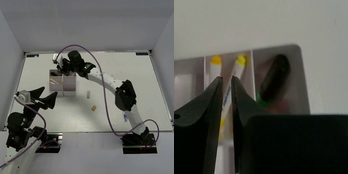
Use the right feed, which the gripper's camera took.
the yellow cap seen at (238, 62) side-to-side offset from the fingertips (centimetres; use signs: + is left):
-1.0
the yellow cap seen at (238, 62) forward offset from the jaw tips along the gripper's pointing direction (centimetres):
6.1
